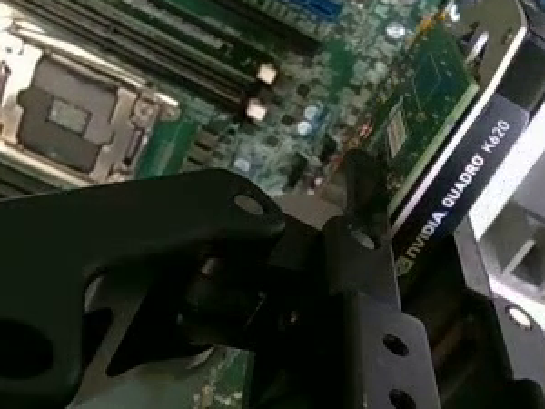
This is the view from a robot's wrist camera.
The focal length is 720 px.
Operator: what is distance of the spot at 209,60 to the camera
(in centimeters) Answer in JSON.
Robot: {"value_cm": 36.9}
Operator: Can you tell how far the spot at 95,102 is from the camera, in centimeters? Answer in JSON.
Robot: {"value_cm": 38.8}
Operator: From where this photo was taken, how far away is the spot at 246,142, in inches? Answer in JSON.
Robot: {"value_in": 15.4}
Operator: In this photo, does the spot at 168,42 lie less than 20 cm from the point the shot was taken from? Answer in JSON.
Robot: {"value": false}
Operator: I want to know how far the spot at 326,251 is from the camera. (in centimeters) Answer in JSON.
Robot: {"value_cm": 10.9}
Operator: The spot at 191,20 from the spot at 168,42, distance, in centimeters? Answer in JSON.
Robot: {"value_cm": 1.7}
